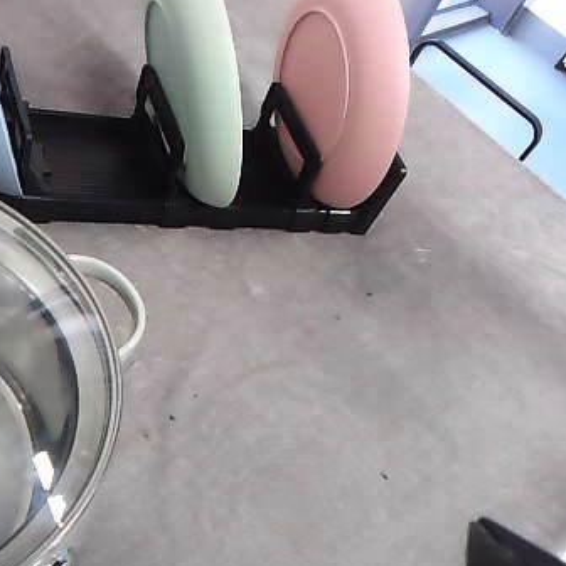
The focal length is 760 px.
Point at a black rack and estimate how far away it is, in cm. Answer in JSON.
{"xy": [90, 167], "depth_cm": 65.5}
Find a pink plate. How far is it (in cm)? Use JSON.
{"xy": [344, 48], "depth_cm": 58.8}
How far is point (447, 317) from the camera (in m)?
0.710
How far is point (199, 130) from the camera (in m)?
0.572
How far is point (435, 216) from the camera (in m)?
0.808
